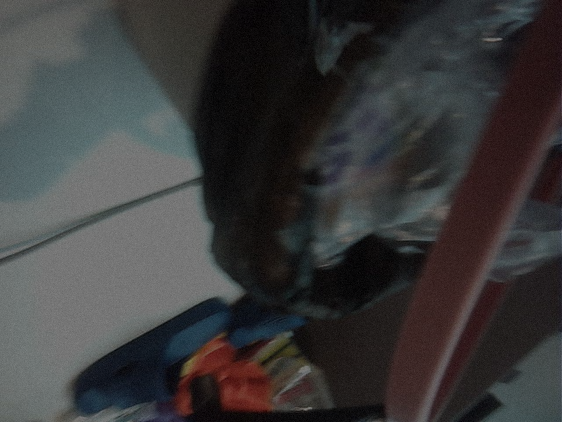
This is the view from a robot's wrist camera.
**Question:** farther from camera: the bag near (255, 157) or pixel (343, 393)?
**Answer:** Pixel (343, 393).

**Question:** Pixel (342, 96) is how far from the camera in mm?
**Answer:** 120 mm.

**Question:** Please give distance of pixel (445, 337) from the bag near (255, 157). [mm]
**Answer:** 85 mm.

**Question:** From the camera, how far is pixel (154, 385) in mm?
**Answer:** 619 mm.

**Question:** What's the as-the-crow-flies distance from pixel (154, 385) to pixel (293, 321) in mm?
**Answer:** 251 mm.

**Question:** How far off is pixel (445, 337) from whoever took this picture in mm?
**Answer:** 107 mm.

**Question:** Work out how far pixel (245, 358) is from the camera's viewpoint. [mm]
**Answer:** 785 mm.

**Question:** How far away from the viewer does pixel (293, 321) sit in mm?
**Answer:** 718 mm.

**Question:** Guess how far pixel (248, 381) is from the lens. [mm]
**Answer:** 763 mm.

